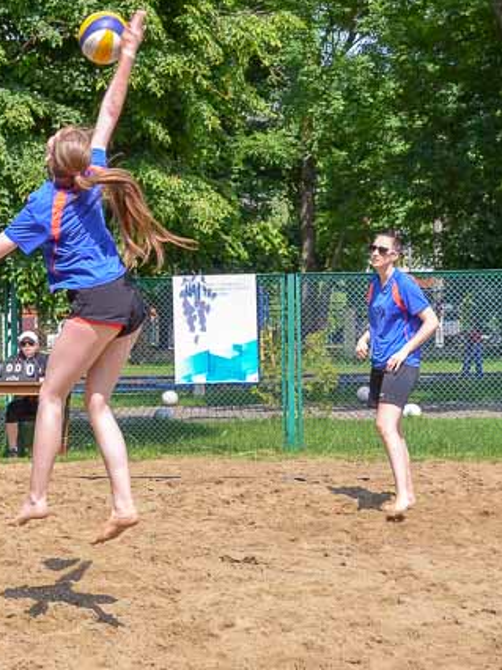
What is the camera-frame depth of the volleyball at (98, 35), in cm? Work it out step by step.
Opposite edges: (102, 11), (102, 66)
True size across the line of sight ≈ 31.7 cm
Size in pixels = 66 − 11 = 55 px
Focal length ≈ 1230 px
Depth = focal length × true size ÷ size in pixels = 1230 × 31.7 ÷ 55 = 708.9 cm
